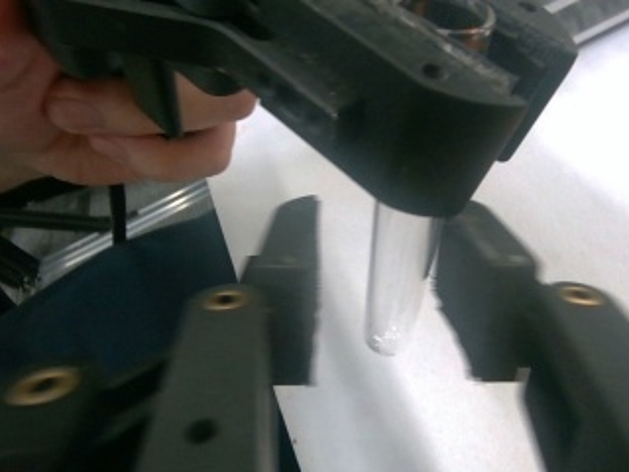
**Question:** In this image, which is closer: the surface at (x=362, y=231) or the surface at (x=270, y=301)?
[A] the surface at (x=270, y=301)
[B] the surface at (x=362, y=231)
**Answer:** A

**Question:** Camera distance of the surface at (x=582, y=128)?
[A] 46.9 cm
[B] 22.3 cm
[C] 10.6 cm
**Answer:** B

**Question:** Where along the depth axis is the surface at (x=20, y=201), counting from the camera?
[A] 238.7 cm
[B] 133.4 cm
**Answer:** B

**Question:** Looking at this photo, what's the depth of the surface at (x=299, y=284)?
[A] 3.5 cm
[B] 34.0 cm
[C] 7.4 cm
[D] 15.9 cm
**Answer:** C

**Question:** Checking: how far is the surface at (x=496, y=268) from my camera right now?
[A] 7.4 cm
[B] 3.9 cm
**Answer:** A

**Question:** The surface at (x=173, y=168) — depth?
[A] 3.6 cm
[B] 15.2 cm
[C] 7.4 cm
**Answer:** B

